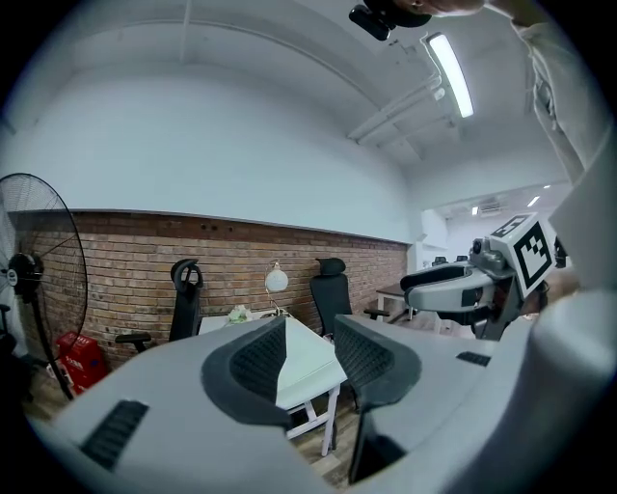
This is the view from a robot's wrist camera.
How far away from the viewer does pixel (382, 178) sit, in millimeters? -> 2019 mm
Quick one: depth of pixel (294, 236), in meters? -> 1.275 m
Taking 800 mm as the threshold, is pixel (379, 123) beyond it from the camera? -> yes
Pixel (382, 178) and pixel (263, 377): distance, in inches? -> 100.5 in
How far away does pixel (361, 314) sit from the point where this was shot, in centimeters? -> 171.1 cm
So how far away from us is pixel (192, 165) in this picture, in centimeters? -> 73.0 cm
